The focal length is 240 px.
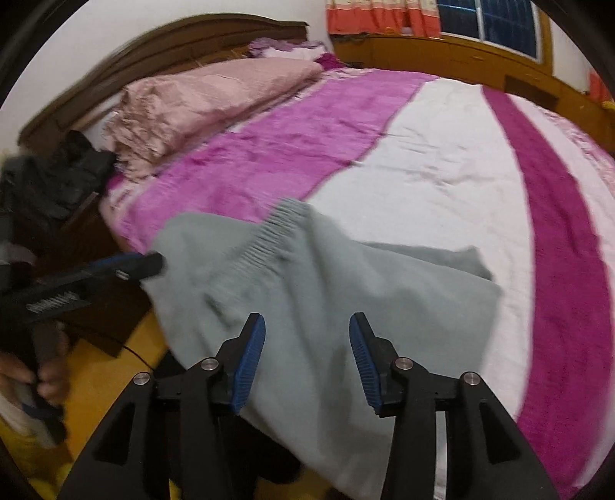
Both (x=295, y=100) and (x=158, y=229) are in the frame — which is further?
(x=295, y=100)

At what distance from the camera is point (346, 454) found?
107 mm

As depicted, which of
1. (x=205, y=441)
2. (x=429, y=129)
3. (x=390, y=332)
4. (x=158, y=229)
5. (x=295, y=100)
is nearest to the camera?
(x=205, y=441)

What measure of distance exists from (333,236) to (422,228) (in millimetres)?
116

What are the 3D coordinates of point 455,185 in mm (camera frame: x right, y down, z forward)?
(207, -101, 272)

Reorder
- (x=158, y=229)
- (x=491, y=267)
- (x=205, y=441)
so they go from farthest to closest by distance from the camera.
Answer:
(x=158, y=229), (x=491, y=267), (x=205, y=441)

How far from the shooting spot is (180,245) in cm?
26.8

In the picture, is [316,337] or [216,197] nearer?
[316,337]

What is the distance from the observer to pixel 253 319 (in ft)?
0.370

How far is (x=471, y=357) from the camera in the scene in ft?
0.398

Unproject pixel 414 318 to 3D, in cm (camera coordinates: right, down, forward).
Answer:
(7.2, 4.0, 14.3)

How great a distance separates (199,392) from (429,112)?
678 mm

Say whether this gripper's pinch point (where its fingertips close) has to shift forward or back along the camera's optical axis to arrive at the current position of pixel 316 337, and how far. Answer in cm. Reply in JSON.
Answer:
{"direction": "forward", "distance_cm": 3.1}

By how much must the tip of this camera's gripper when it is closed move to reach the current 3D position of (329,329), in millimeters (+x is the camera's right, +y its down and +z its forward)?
(14, 13, 30)

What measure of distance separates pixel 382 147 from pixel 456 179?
0.154m

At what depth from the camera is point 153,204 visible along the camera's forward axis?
1.183 ft

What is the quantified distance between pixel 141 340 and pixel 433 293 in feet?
3.188

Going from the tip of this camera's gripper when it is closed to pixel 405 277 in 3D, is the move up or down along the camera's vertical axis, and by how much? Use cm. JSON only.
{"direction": "up", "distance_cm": 2.2}

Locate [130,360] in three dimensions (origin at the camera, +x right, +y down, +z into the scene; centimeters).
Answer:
(-65.2, 37.7, 63.1)

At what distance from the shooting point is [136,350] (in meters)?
0.680

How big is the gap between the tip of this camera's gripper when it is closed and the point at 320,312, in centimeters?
3.8

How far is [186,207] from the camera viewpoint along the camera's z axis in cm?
35.6

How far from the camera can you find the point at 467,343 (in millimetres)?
126

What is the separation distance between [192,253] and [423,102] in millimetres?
714

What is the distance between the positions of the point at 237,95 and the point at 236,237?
0.575m

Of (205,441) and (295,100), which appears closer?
(205,441)

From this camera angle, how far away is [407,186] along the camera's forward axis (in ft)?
0.933
